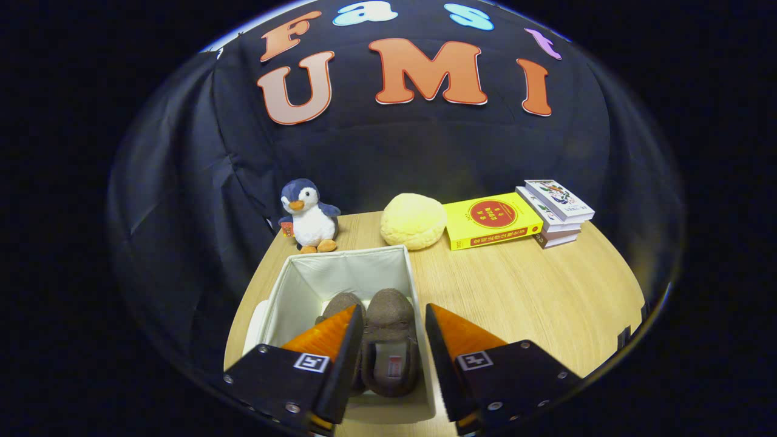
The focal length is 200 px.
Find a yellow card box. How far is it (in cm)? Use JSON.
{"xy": [492, 219], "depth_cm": 49.2}
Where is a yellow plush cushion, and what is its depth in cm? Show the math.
Location: (414, 217)
Edges: (383, 214), (443, 229)
Apparent size = sqrt((443 - 383)**2 + (229 - 214)**2) = 62 px
Real size ~ 15.0 cm
Depth = focal length * real size / apparent size = 200 * 15.0 / 62 = 48.4 cm
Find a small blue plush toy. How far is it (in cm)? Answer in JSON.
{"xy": [314, 214], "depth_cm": 49.2}
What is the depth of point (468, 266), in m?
0.434
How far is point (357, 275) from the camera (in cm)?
31.5
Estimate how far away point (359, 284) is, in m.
0.329
